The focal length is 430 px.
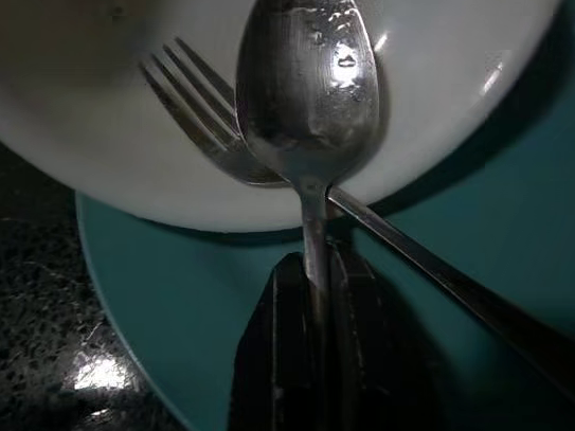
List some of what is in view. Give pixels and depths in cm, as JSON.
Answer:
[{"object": "steel spoon", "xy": [308, 75], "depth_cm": 10.8}]

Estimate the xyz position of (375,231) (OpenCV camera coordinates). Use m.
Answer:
(0.020, 0.003, 0.100)

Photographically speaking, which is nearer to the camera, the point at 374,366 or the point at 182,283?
the point at 374,366

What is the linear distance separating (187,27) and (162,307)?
83mm

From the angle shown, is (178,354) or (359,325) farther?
(178,354)

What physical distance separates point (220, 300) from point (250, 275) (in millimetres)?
12

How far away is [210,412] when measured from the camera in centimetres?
10.0

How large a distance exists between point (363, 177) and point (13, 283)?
0.11m

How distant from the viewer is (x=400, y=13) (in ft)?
0.39

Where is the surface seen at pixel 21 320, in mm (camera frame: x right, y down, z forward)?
(-80, 32, 131)

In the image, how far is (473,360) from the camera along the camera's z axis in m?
0.10

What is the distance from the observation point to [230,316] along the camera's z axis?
4.55 inches

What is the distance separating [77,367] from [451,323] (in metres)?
0.10

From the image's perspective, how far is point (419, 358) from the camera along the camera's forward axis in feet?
0.26

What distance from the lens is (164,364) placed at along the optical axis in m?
0.11

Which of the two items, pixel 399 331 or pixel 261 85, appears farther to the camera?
pixel 261 85

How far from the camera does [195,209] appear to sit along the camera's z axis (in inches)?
4.17

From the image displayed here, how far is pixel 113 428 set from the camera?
0.386 feet
